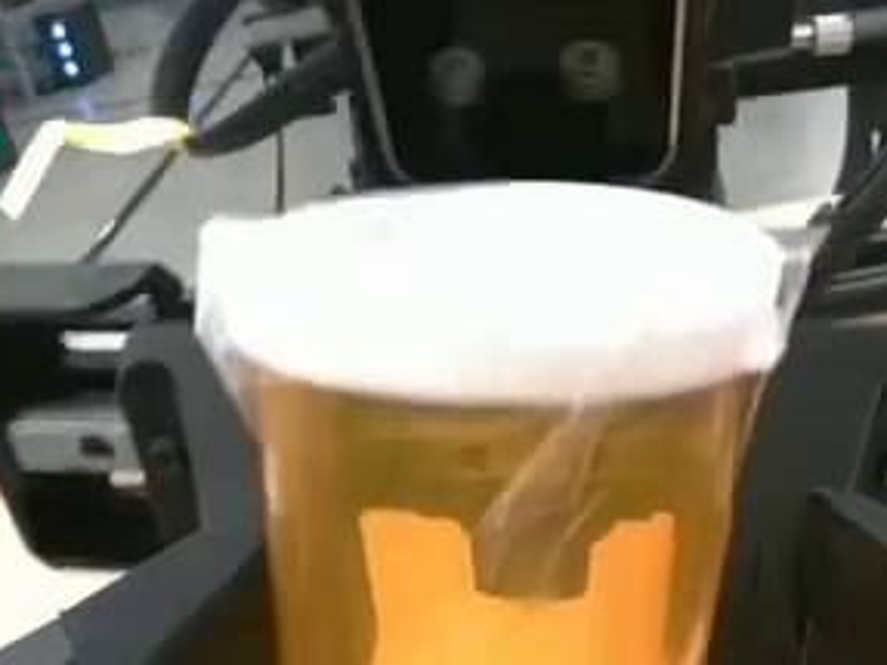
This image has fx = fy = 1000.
> depth of the white cap at pixel 511,292
Use millimeters. Just the number.
68
> What's the biggest dimension of the white cap at pixel 511,292 (millimeters)? Just the number.
42
